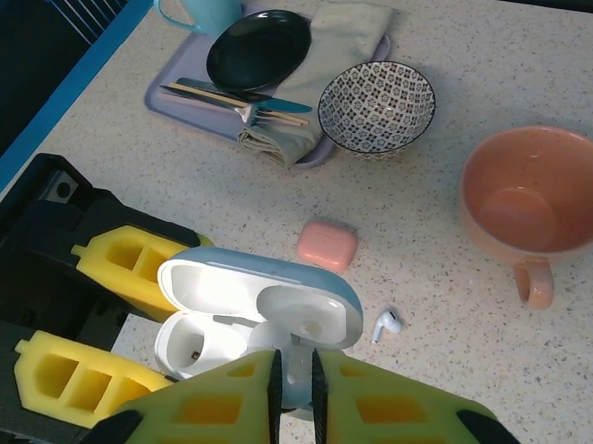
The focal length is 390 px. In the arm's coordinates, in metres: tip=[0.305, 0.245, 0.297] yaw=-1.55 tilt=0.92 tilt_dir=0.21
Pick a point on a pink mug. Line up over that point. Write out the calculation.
Pink mug: at (532, 192)
Spot straight below the gripper: (304, 373)
Error right in the picture ≈ 0.168 m
Error up in the picture ≈ 0.180 m
Picture right, in the arm's axes = (cos(yaw), sin(yaw)) = (cos(-1.55), sin(-1.55)) = (0.021, -1.000)
Picture up, in the arm's axes = (-sin(yaw), cos(yaw)) = (1.000, 0.021)
Move = error right * picture right + error up * picture up = 0.168 * (0.021, -1.000) + 0.180 * (1.000, 0.021) = (0.184, -0.164) m
Target = tip + move = (0.305, 0.245) + (0.184, -0.164) = (0.489, 0.081) m
Distance to move = sqrt(0.184^2 + (-0.164)^2) = 0.246 m
Already lined up (within 0.02 m)? 0.246 >= 0.02, so no
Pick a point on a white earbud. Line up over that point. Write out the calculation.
White earbud: at (386, 320)
Spot straight below the gripper: (304, 373)
Error right in the picture ≈ 0.018 m
Error up in the picture ≈ 0.067 m
Picture right, in the arm's axes = (cos(yaw), sin(yaw)) = (cos(-1.55), sin(-1.55)) = (0.021, -1.000)
Picture up, in the arm's axes = (-sin(yaw), cos(yaw)) = (1.000, 0.021)
Move = error right * picture right + error up * picture up = 0.018 * (0.021, -1.000) + 0.067 * (1.000, 0.021) = (0.067, -0.017) m
Target = tip + move = (0.305, 0.245) + (0.067, -0.017) = (0.372, 0.228) m
Distance to move = sqrt(0.067^2 + (-0.017)^2) = 0.069 m
Already lined up (within 0.02 m)? 0.069 >= 0.02, so no
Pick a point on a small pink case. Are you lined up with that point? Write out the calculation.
Small pink case: at (327, 246)
Spot straight below the gripper: (304, 373)
Error right in the picture ≈ -0.032 m (measured in the arm's xy plane; from this camera angle, the point appears right of the landing spot)
Error up in the picture ≈ 0.142 m
Picture right, in the arm's axes = (cos(yaw), sin(yaw)) = (cos(-1.55), sin(-1.55)) = (0.021, -1.000)
Picture up, in the arm's axes = (-sin(yaw), cos(yaw)) = (1.000, 0.021)
Move = error right * picture right + error up * picture up = -0.032 * (0.021, -1.000) + 0.142 * (1.000, 0.021) = (0.141, 0.035) m
Target = tip + move = (0.305, 0.245) + (0.141, 0.035) = (0.446, 0.280) m
Distance to move = sqrt(0.141^2 + 0.035^2) = 0.145 m
Lined up (within 0.02 m)? 0.145 >= 0.02, so no
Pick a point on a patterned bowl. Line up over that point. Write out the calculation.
Patterned bowl: at (375, 108)
Spot straight below the gripper: (304, 373)
Error right in the picture ≈ 0.031 m
Error up in the picture ≈ 0.306 m
Picture right, in the arm's axes = (cos(yaw), sin(yaw)) = (cos(-1.55), sin(-1.55)) = (0.021, -1.000)
Picture up, in the arm's axes = (-sin(yaw), cos(yaw)) = (1.000, 0.021)
Move = error right * picture right + error up * picture up = 0.031 * (0.021, -1.000) + 0.306 * (1.000, 0.021) = (0.307, -0.025) m
Target = tip + move = (0.305, 0.245) + (0.307, -0.025) = (0.612, 0.220) m
Distance to move = sqrt(0.307^2 + (-0.025)^2) = 0.308 m
Already lined up (within 0.02 m)? 0.308 >= 0.02, so no
